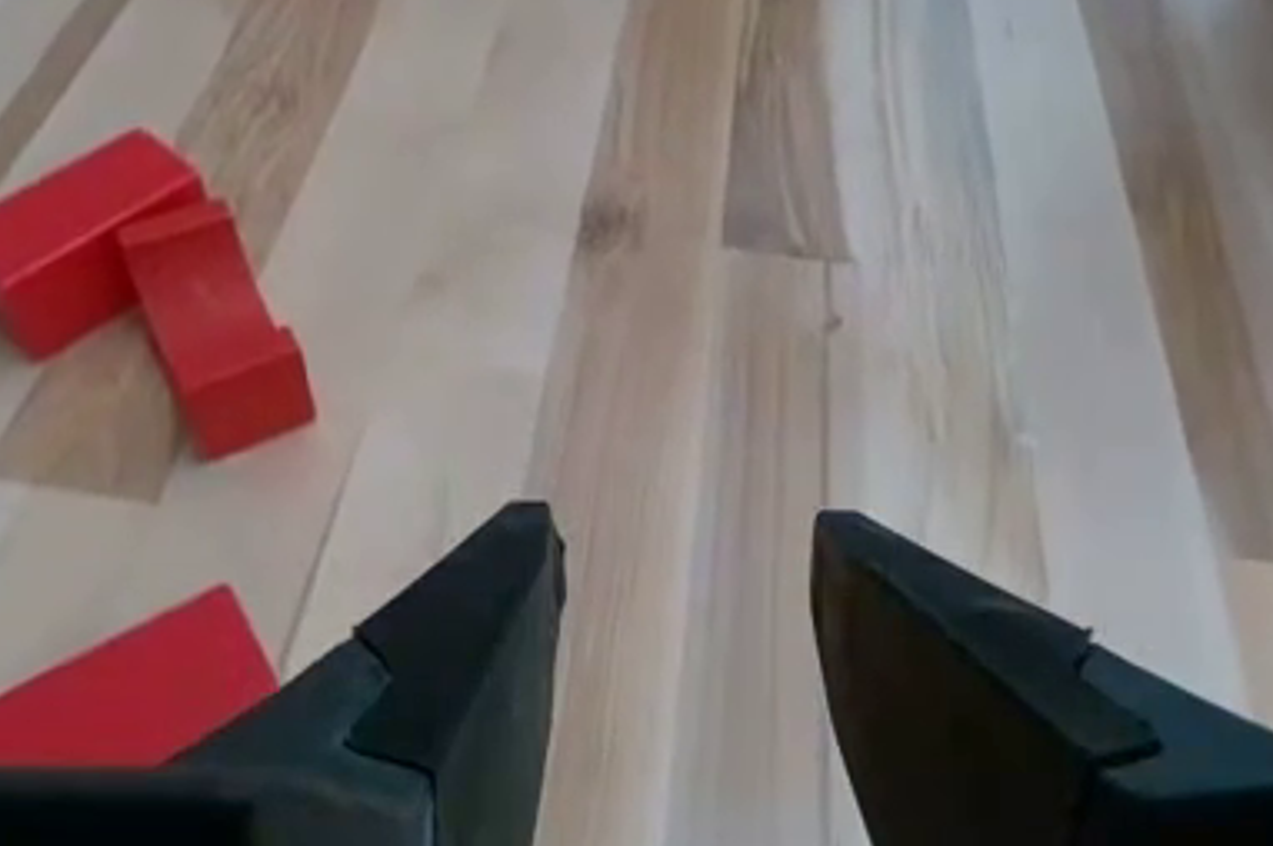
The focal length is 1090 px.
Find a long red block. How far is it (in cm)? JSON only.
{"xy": [228, 354], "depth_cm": 26.4}
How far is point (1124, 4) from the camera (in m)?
0.423
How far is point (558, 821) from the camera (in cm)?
22.4
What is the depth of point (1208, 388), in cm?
30.4
